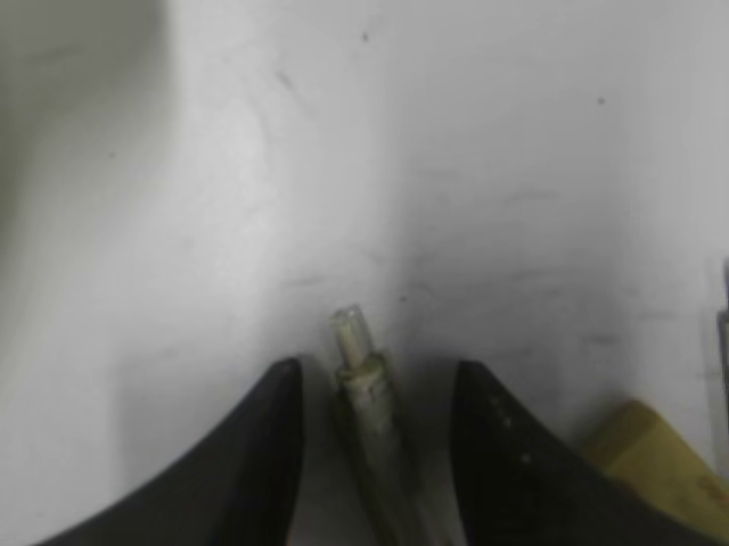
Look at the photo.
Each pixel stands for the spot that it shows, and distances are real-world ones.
Measured point to point, point (664, 279) and point (120, 24) are 126mm apart.
As for point (609, 505) and point (120, 24), the farther away is point (120, 24).
The segment joining point (609, 505) and point (394, 173) has a length of 73mm.
